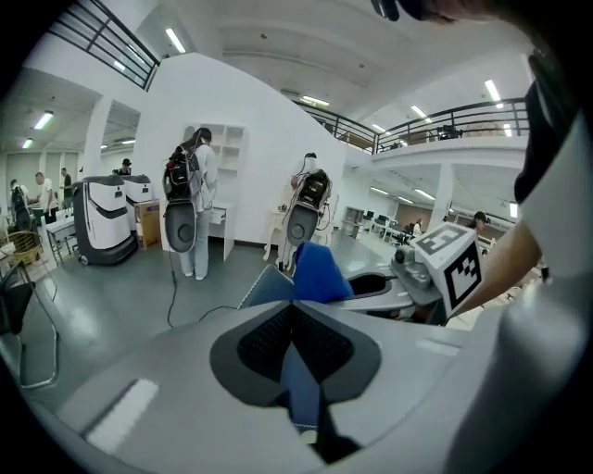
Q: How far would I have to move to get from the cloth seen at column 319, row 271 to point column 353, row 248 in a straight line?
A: ~3819 millimetres
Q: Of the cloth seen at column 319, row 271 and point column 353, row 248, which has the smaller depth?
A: That would be the cloth seen at column 319, row 271.
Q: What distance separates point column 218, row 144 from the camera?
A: Maybe 1610 millimetres.
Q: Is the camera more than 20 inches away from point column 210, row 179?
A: Yes
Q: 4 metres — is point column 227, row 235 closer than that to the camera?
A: Yes
